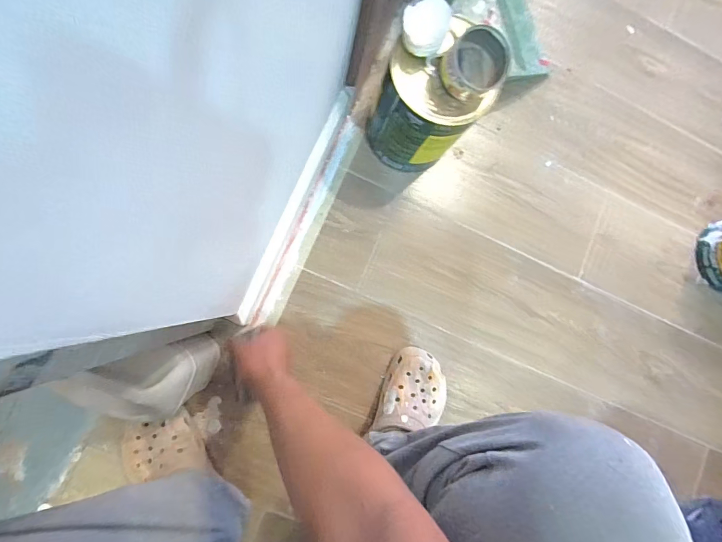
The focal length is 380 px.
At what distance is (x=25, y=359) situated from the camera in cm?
19.1

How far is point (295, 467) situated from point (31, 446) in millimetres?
558

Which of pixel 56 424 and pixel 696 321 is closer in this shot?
pixel 56 424

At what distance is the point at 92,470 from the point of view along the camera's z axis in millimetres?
604

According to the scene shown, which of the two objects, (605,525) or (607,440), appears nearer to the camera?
(605,525)

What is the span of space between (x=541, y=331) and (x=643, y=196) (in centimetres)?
37.0

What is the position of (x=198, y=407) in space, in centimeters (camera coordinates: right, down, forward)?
(-27.7, 23.3, 64.4)

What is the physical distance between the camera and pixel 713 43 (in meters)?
0.872

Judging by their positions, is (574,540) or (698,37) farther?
(698,37)

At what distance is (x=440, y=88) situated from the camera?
0.544 meters

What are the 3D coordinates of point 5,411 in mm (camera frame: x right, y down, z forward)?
(-579, 228, 608)

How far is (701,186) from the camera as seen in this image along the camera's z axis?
2.743ft

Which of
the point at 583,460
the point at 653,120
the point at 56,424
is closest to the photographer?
the point at 583,460

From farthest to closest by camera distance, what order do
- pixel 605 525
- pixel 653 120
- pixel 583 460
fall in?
pixel 653 120
pixel 583 460
pixel 605 525

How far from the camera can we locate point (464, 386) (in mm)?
723

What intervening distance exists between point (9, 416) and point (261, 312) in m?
0.433

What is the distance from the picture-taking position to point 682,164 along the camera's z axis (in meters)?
0.826

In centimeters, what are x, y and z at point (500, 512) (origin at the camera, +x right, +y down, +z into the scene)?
(10.1, 17.4, 27.5)

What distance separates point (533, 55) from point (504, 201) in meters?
0.313

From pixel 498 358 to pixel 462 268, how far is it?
7.53 inches

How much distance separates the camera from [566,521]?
24.3 centimetres

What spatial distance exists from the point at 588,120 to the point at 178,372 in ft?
2.933

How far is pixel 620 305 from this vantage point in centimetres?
76.2
